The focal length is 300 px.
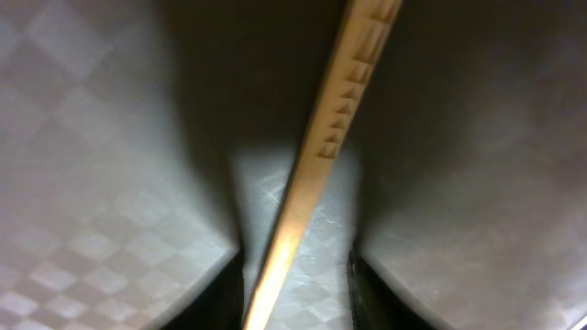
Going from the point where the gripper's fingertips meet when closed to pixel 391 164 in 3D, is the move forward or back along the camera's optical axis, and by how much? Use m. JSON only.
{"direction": "back", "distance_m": 0.018}

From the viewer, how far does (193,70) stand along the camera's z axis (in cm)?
6.4

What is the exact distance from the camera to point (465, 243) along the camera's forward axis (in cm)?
9.3

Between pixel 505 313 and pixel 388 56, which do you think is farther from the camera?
pixel 505 313

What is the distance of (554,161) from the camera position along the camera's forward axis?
0.077 m

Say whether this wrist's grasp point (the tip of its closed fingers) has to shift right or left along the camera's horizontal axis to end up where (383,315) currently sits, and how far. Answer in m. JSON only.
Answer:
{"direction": "right", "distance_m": 0.019}

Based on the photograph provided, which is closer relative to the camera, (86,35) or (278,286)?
(86,35)

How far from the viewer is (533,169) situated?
0.078 meters

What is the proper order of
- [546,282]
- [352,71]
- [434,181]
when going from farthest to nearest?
[546,282], [434,181], [352,71]

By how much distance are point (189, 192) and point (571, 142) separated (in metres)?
0.100

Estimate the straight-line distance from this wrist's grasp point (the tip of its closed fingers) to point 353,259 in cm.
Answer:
2.1

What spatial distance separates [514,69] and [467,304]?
3.48 inches

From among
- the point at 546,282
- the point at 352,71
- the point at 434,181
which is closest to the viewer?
the point at 352,71

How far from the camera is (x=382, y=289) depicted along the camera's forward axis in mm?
68

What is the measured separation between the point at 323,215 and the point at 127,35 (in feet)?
0.214

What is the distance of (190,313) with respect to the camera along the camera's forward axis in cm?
6.0

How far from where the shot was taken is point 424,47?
0.203 ft

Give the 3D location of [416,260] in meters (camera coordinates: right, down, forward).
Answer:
(0.041, 0.032, 0.097)

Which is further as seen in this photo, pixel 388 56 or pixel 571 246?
pixel 571 246

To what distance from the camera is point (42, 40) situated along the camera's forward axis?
0.201 feet

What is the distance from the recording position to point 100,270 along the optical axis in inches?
3.95

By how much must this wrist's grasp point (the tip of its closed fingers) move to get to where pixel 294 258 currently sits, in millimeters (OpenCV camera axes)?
(2, -4, 1)

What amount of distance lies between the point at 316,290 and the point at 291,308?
1.4 cm

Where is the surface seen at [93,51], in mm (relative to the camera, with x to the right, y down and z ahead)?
(-42, -24, 62)

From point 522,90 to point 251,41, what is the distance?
6.1 centimetres

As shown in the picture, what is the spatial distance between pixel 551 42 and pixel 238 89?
67 mm

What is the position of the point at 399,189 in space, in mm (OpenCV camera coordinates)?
(30, 7, 82)
